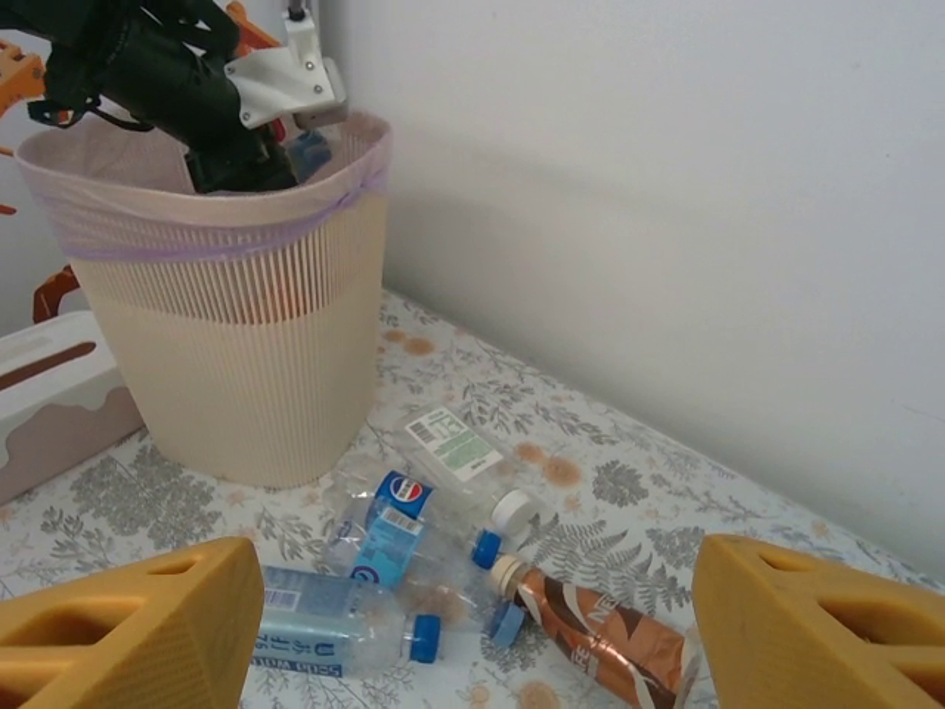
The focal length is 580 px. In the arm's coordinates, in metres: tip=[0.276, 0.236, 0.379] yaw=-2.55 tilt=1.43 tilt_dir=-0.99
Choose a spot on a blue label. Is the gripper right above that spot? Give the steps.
Blue label: pixel (381, 562)
Where the gripper would land: below the picture
Offset right in the picture ≈ -0.047 m
Offset up in the picture ≈ 0.213 m
Picture right, in the arm's axes = (cos(yaw), sin(yaw)) = (cos(-2.55), sin(-2.55)) = (-0.830, -0.558)
Picture up, in the arm's axes = (-sin(yaw), cos(yaw)) = (0.558, -0.830)
Move = offset right * picture right + offset up * picture up = -0.047 * (-0.830, -0.558) + 0.213 * (0.558, -0.830) = (0.158, -0.151) m
New position = tip + move = (0.276, 0.236) + (0.158, -0.151) = (0.434, 0.085) m
Length of the move = sqrt(0.158^2 + (-0.151)^2) = 0.219 m
Lined up (within 0.02 m)? 0.219 >= 0.02, so no
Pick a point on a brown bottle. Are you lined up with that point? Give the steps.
Brown bottle: pixel (644, 660)
Where the gripper would land: below the picture
Offset right in the picture ≈ 0.139 m
Offset up in the picture ≈ 0.148 m
Picture right, in the arm's axes = (cos(yaw), sin(yaw)) = (cos(-2.55), sin(-2.55)) = (-0.830, -0.558)
Picture up, in the arm's axes = (-sin(yaw), cos(yaw)) = (0.558, -0.830)
Move = offset right * picture right + offset up * picture up = 0.139 * (-0.830, -0.558) + 0.148 * (0.558, -0.830) = (-0.033, -0.200) m
New position = tip + move = (0.276, 0.236) + (-0.033, -0.200) = (0.243, 0.036) m
Length of the move = sqrt((-0.033)^2 + (-0.200)^2) = 0.203 m
Lined up (within 0.02 m)? 0.203 >= 0.02, so no
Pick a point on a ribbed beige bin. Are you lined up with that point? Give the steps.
Ribbed beige bin: pixel (234, 303)
Where the gripper would land: below the picture
Offset right in the picture ≈ -0.165 m
Offset up in the picture ≈ 0.311 m
Picture right, in the arm's axes = (cos(yaw), sin(yaw)) = (cos(-2.55), sin(-2.55)) = (-0.830, -0.558)
Picture up, in the arm's axes = (-sin(yaw), cos(yaw)) = (0.558, -0.830)
Move = offset right * picture right + offset up * picture up = -0.165 * (-0.830, -0.558) + 0.311 * (0.558, -0.830) = (0.310, -0.166) m
New position = tip + move = (0.276, 0.236) + (0.310, -0.166) = (0.586, 0.070) m
Length of the move = sqrt(0.310^2 + (-0.166)^2) = 0.352 m
Lined up (within 0.02 m)? 0.352 >= 0.02, so no
